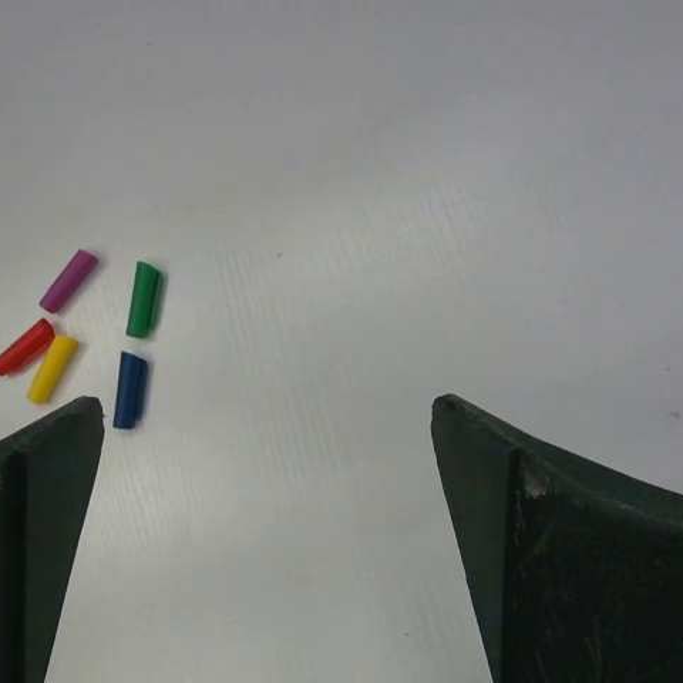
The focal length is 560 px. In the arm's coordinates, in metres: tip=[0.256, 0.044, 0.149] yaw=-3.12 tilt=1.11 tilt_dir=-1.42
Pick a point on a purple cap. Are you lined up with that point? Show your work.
Purple cap: pixel (84, 262)
Going straight down, the gripper lands at: (335, 433)
Error right in the image ≈ -0.138 m
Error up in the image ≈ 0.097 m
Image right, in the arm's axes = (cos(yaw), sin(yaw)) = (cos(-3.12), sin(-3.12)) = (-1.000, -0.022)
Image up, in the arm's axes = (-sin(yaw), cos(yaw)) = (0.022, -1.000)
Move = error right × image right + error up × image up = -0.138 × (-1.000, -0.022) + 0.097 × (0.022, -1.000) = (0.140, -0.094) m
Goal = tip + move = (0.256, 0.044) + (0.140, -0.094) = (0.396, -0.050) m
Length of the move = √(0.140² + (-0.094)²) = 0.169 m
Lined up (within 0.02 m)? 0.169 ≥ 0.02, so no
